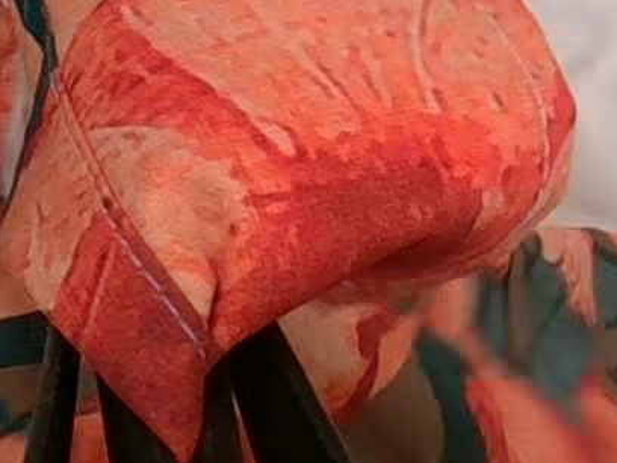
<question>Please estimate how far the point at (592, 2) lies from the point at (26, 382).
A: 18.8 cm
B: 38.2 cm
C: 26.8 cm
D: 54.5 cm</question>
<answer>C</answer>
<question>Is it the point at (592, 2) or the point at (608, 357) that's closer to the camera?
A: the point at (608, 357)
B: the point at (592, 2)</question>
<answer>A</answer>
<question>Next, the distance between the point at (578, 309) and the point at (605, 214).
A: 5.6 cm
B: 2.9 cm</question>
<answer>A</answer>
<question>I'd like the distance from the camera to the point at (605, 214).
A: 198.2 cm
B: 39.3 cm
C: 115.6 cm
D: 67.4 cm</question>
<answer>B</answer>
